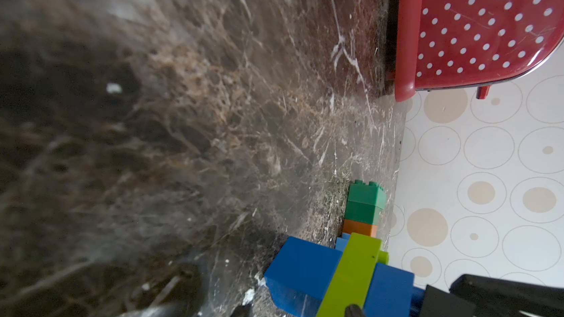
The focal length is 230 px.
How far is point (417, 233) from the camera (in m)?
0.681
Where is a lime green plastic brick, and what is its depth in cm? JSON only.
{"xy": [347, 290], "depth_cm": 11.5}
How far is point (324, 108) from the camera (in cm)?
17.7
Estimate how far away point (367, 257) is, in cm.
12.8
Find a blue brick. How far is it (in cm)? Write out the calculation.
Position in the image: (298, 276)
Endpoints: (271, 263), (327, 288)
Size in the image = √((327 − 271)² + (288 − 263)²) = 61 px
Actual size ≈ 3.6 cm
Distance = focal length × actual size ÷ size in the image = 230 × 3.6 ÷ 61 = 13.6 cm
